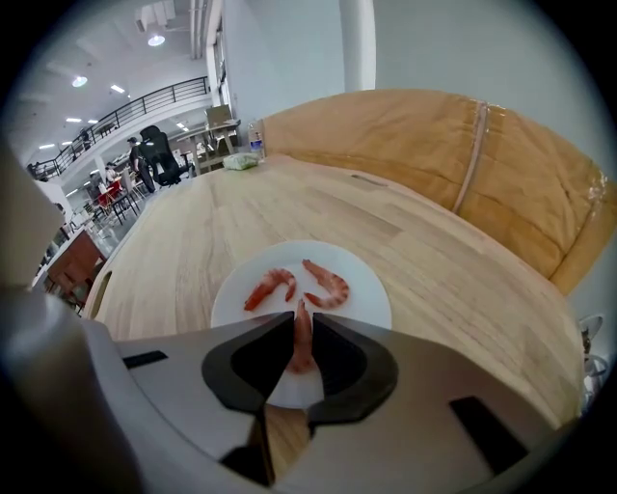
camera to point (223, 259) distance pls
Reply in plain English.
From where the picture was taken, point (223, 259) is about 18.2cm away.
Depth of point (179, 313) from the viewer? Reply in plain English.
The depth of point (179, 313) is 12.1cm.
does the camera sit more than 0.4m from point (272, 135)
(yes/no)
yes
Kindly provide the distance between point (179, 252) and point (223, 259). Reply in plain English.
The distance of point (179, 252) from point (223, 259) is about 9.9cm.
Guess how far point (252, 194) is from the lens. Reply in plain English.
Along the camera's viewing axis, point (252, 194) is 34.9cm out.
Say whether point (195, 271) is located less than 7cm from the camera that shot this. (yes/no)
no
